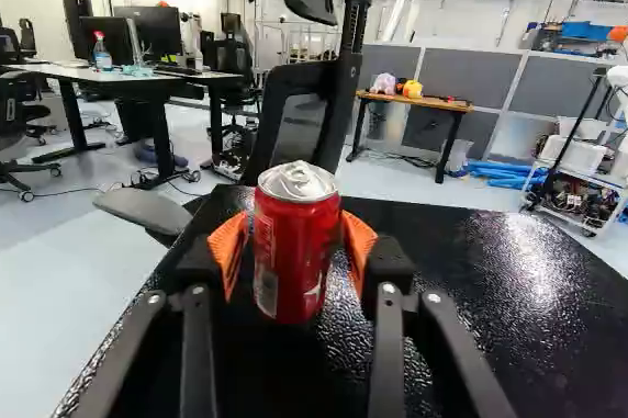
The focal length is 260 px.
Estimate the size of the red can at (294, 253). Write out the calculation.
Actual size ≈ 11.3 cm
Edges: (292, 323), (299, 160)
Size in the image = √((299 - 292)² + (323 - 160)²) = 163 px
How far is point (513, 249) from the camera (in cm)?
30.0
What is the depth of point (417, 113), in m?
2.808
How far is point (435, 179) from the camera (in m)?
2.603
